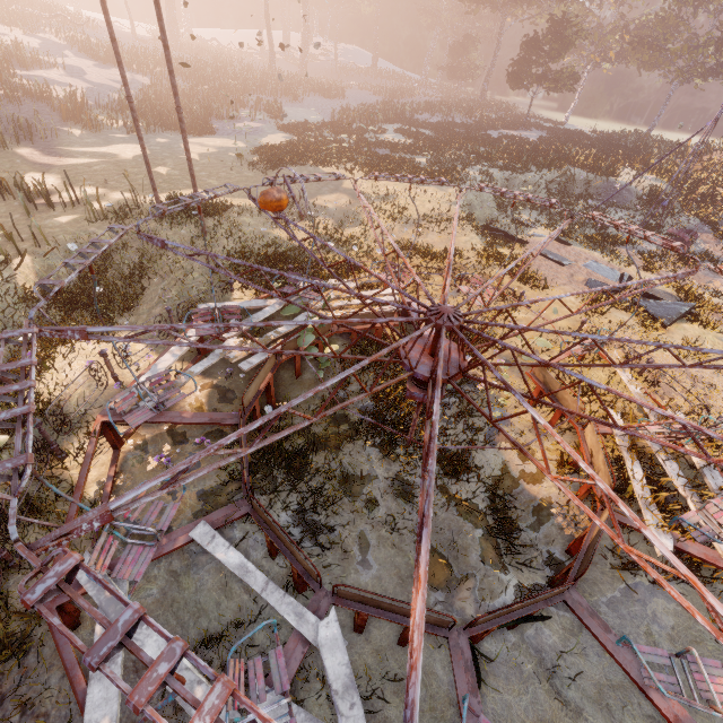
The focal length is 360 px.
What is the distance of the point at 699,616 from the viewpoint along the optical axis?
2.57 meters

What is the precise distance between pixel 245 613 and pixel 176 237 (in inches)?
468

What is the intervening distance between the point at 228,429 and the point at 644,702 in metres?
8.15

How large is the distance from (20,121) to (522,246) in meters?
25.4

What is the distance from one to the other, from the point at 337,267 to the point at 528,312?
671 cm

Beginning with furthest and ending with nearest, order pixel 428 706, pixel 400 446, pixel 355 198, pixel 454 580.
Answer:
pixel 355 198 > pixel 400 446 > pixel 454 580 > pixel 428 706

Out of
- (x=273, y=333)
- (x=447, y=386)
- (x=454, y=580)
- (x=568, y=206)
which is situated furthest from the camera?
(x=568, y=206)

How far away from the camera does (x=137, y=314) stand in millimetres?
11016

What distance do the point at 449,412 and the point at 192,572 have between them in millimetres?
5885

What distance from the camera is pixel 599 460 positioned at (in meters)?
6.66

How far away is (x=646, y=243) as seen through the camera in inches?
749

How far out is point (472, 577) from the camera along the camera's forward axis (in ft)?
20.1

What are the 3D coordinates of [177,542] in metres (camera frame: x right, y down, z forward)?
(-2.67, 2.63, 5.25)

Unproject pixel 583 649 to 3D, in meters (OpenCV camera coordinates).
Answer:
(3.32, 4.30, 5.40)

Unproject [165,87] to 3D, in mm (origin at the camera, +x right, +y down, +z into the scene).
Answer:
(-16715, -23362, 30828)

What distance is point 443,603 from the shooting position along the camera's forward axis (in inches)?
238

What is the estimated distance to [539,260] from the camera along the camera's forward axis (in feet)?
53.2

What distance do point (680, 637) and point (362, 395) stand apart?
6.21 meters

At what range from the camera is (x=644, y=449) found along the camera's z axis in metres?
8.26

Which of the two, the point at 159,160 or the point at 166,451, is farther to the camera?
the point at 159,160

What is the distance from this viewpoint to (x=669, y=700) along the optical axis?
4.38 meters

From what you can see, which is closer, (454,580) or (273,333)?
(454,580)
